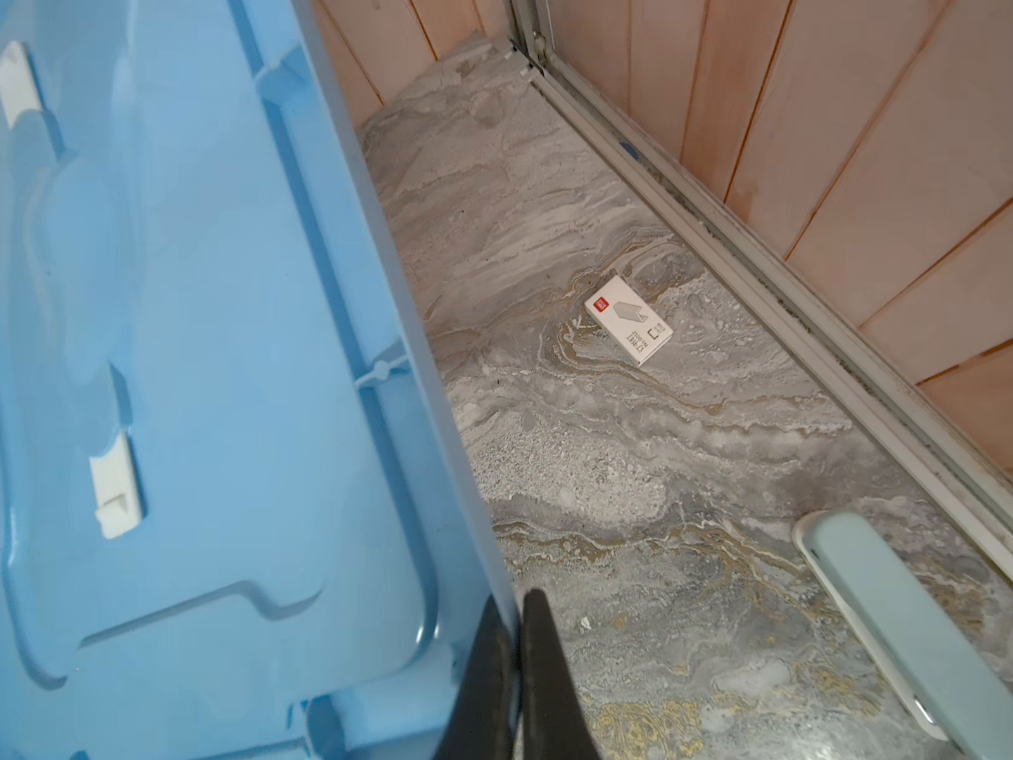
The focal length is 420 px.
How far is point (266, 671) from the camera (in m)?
0.112
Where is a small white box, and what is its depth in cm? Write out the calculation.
Location: (616, 304)
Edge pixels: (599, 289), (657, 349)
Size in pixels = √((657 − 599)² + (349 − 289)²) = 83 px
Actual size ≈ 5.7 cm
Depth = focal length × actual size ÷ size in pixels = 420 × 5.7 ÷ 83 = 28.8 cm
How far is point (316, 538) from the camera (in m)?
0.107
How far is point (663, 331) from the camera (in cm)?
28.3
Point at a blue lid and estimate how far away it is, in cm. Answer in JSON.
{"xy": [173, 302], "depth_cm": 12.1}
